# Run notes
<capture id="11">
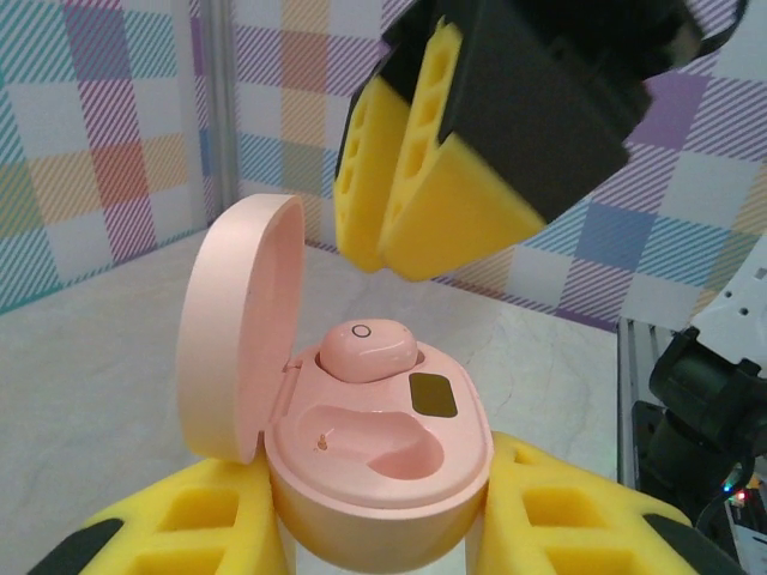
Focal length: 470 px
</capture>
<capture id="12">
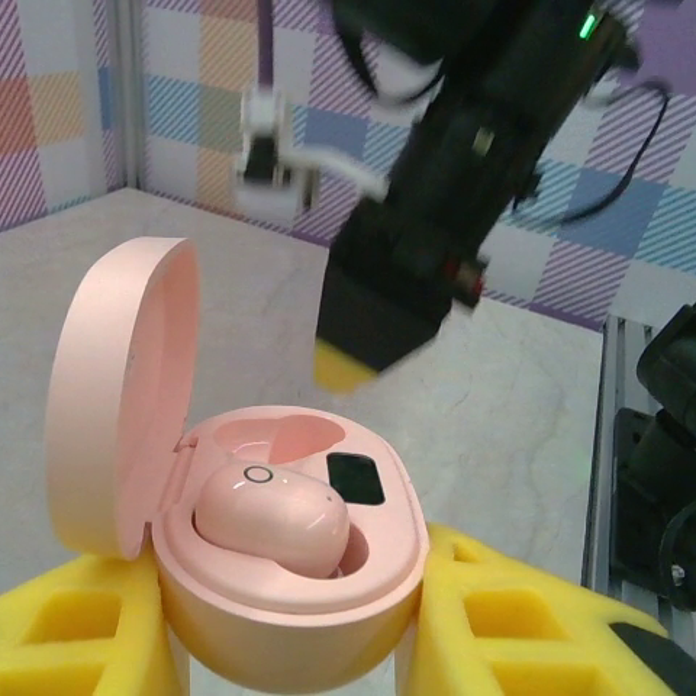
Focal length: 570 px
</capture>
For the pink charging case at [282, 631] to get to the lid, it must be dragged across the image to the left.
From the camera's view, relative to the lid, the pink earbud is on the right.
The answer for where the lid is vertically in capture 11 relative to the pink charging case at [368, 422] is up.
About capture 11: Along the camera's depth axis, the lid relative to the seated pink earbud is closer.
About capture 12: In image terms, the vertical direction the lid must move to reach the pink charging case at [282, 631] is down.
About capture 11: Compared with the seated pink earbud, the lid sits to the left in the photo.
